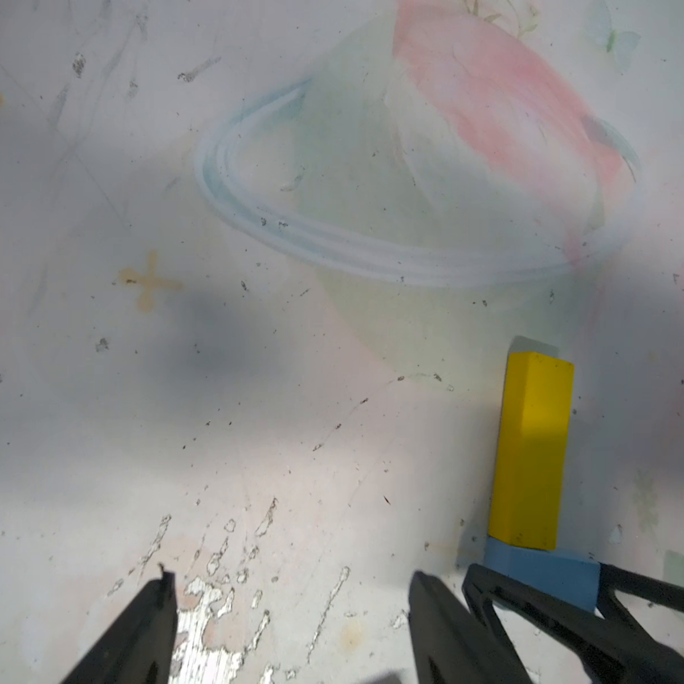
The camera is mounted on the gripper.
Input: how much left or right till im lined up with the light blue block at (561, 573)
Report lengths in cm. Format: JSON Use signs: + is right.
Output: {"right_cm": 13.2}
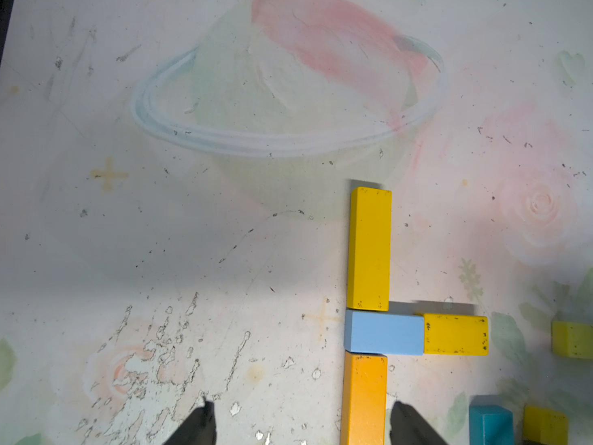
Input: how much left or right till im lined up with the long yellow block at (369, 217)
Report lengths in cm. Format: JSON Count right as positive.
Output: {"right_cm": 5.1}
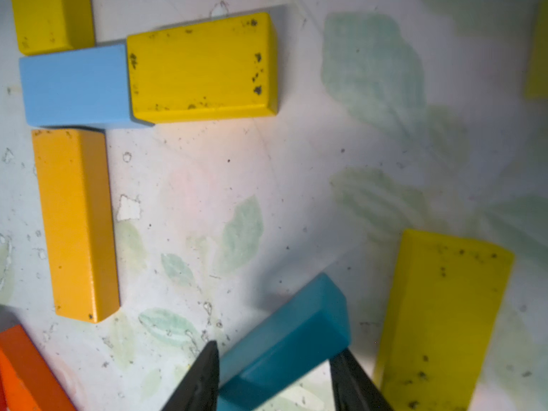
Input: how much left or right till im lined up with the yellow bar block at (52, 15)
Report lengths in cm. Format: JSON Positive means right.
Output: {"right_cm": -9.3}
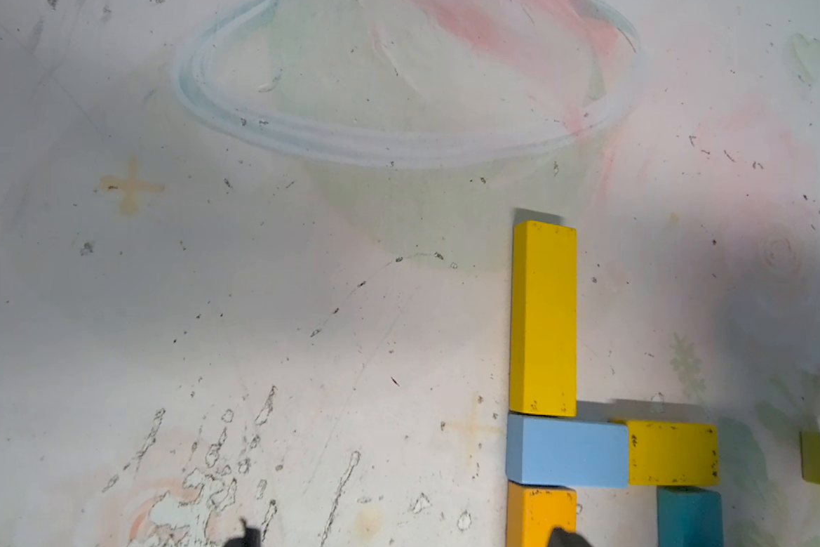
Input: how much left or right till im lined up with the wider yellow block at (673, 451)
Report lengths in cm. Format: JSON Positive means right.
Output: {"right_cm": 13.9}
